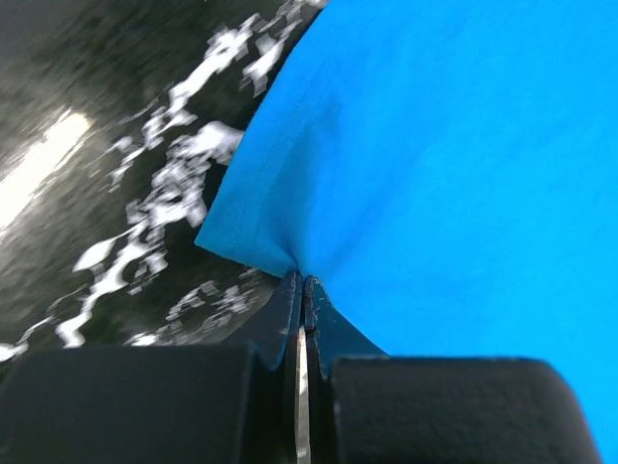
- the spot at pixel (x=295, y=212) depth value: 6.4 inches
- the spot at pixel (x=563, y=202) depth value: 8.4 inches
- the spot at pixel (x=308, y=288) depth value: 5.1 inches
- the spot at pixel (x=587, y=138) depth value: 8.2 inches
